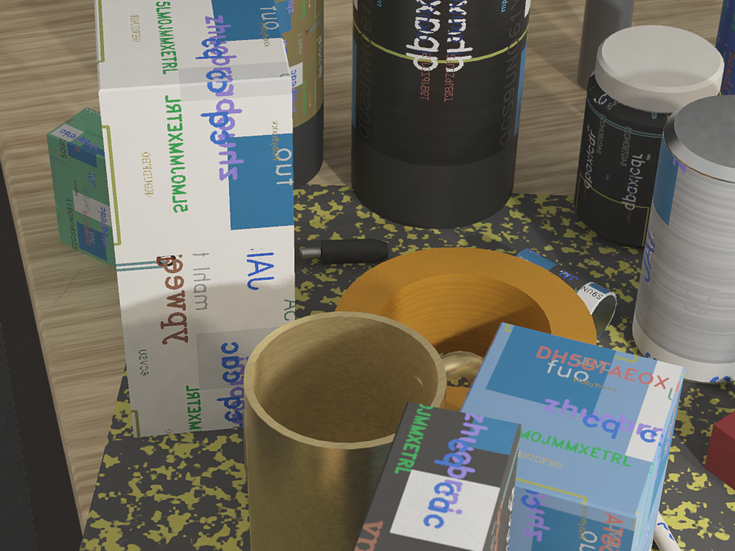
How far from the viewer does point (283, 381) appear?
0.63 meters

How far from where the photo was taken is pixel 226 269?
2.208 feet

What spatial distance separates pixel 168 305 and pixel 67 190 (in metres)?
0.15

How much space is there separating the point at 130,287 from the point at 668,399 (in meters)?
0.24

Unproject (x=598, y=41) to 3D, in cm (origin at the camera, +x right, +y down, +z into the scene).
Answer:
(13.2, -13.3, 92.9)

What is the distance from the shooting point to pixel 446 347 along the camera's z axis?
2.530ft

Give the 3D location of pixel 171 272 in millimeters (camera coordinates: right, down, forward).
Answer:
(-80, -1, 669)

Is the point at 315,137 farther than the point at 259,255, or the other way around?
the point at 315,137

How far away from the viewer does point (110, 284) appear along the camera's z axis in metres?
0.81

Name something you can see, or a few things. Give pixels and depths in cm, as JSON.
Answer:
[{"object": "box", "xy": [197, 199], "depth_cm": 64.8}, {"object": "plug", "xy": [348, 251], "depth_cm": 81.6}]

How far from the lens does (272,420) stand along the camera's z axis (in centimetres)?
57.4

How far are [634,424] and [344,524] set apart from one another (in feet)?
0.38

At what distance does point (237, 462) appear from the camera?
0.71 meters

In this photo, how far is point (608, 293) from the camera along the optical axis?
0.77 metres

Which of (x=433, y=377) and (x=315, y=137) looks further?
(x=315, y=137)

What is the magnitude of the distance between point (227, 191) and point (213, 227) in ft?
0.06

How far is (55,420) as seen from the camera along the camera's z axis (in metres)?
1.40

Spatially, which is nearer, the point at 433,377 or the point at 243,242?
the point at 433,377
